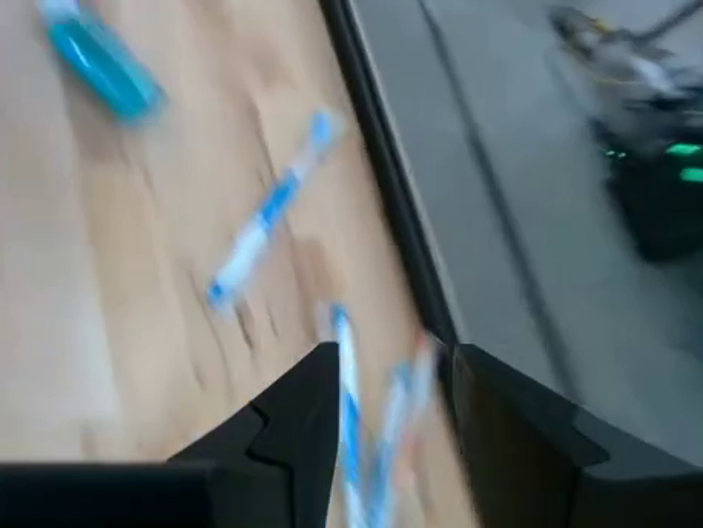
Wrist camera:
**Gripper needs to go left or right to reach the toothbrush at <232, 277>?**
Left.

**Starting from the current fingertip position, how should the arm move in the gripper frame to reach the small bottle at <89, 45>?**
Left: 0.170m / up: 0.083m / forward: 0.236m.

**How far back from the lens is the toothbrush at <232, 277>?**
0.320m.

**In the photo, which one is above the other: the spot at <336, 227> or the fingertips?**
The spot at <336, 227>.

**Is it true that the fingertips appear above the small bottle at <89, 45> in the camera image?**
No.

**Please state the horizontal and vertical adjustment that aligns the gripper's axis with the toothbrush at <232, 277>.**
Left: 0.086m / down: 0.056m.

